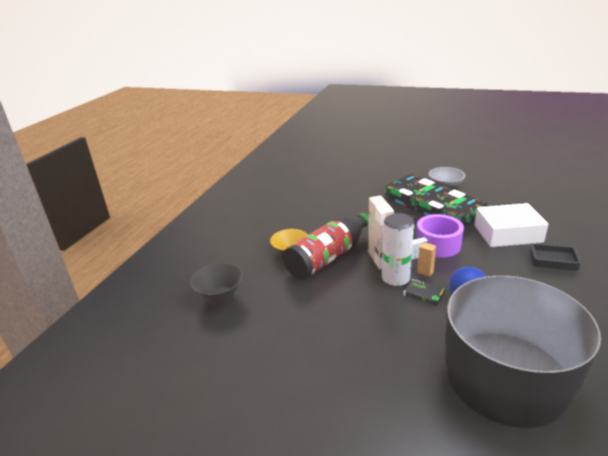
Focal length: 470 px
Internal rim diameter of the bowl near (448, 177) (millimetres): 84
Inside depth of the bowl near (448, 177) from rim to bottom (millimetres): 28
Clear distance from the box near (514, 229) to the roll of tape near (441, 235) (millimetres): 57
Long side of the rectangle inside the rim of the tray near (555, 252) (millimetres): 74
